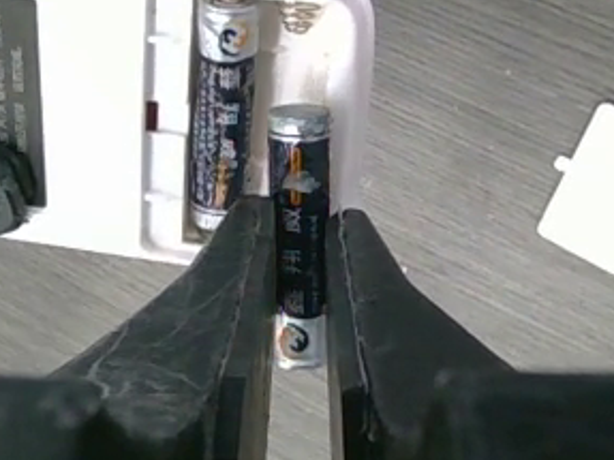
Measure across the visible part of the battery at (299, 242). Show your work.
True span ≈ 3.9 cm
Opposite edges: (299, 103), (299, 366)
Span in pixels = 366 - 103 = 263 px
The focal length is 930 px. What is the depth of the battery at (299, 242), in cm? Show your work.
Depth = focal length · true span / span in pixels = 930 · 3.9 / 263 = 13.8 cm
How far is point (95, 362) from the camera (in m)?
0.083
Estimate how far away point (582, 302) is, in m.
0.308
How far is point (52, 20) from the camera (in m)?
0.143
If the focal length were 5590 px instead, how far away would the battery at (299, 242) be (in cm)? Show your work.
Depth = focal length · true span / span in pixels = 5590 · 3.9 / 263 = 82.9 cm
